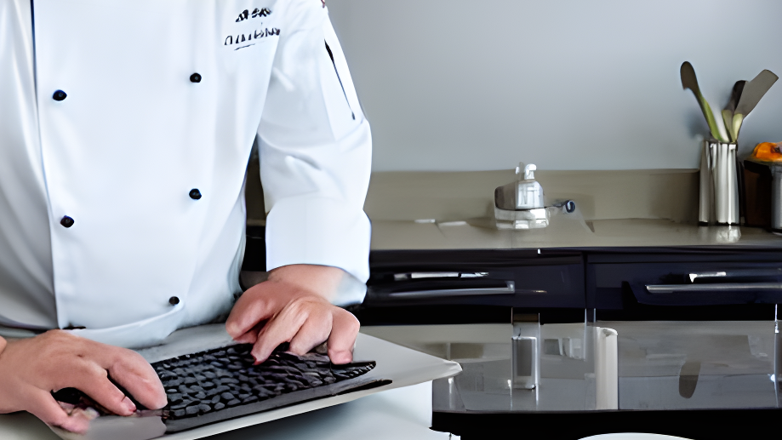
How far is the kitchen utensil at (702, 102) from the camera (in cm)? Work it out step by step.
Opposite edges: (682, 63), (721, 141)
Real span ≈ 25.0 cm
Span in pixels = √((721 - 682)² + (141 - 63)²) = 87 px
Focal length ≈ 1060 px
Depth = focal length · real span / span in pixels = 1060 · 25.0 / 87 = 304.6 cm
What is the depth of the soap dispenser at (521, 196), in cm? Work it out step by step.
Opposite edges: (522, 164), (522, 229)
Real span ≈ 17.6 cm
Span in pixels = 229 - 164 = 65 px
Depth = focal length · real span / span in pixels = 1060 · 17.6 / 65 = 287.0 cm
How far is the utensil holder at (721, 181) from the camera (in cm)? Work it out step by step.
Opposite edges: (719, 141), (719, 224)
Real span ≈ 22.8 cm
Span in pixels = 224 - 141 = 83 px
Depth = focal length · real span / span in pixels = 1060 · 22.8 / 83 = 291.2 cm
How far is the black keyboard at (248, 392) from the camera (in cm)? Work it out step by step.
Opposite edges: (159, 415), (375, 365)
Real span ≈ 21.0 cm
Span in pixels = √((375 - 159)² + (415 - 365)²) = 222 px
Depth = focal length · real span / span in pixels = 1060 · 21.0 / 222 = 100.3 cm
